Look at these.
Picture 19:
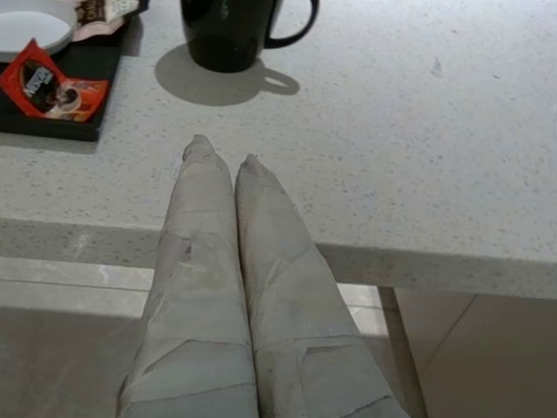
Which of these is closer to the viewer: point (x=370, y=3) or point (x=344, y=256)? point (x=344, y=256)
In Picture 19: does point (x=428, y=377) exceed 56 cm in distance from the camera Yep
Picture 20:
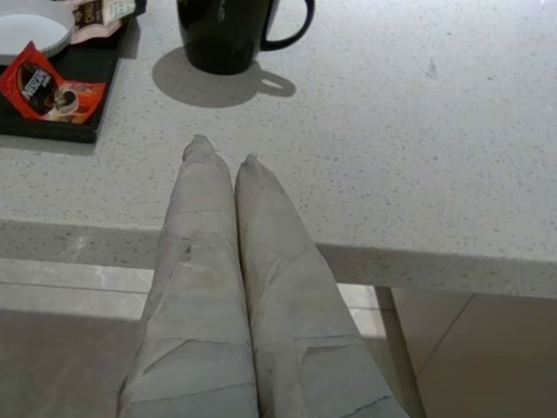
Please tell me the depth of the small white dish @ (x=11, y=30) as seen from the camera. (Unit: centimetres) 42.9
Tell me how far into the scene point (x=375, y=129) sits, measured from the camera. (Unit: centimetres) 45.0
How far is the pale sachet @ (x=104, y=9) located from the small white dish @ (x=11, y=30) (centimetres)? 7.9
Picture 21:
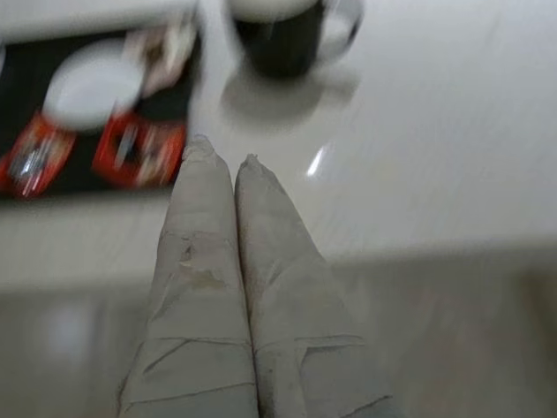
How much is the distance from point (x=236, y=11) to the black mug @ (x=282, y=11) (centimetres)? 4.1
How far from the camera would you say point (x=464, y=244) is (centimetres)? 42.6
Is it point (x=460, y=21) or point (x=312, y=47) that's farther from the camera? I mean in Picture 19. point (x=460, y=21)
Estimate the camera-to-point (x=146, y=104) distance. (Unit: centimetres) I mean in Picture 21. 50.8
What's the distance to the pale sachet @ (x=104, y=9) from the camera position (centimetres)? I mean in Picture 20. 46.3
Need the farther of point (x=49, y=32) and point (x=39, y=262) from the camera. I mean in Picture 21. point (x=49, y=32)
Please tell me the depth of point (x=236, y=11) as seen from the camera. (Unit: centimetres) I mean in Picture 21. 45.8
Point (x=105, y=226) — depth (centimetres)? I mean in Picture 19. 32.6
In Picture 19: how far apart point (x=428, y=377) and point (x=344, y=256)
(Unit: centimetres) 87.7
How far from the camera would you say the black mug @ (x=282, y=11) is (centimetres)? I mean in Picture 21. 44.2
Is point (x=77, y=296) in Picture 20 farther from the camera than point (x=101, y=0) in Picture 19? Yep
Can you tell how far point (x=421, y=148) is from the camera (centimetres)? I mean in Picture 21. 47.1
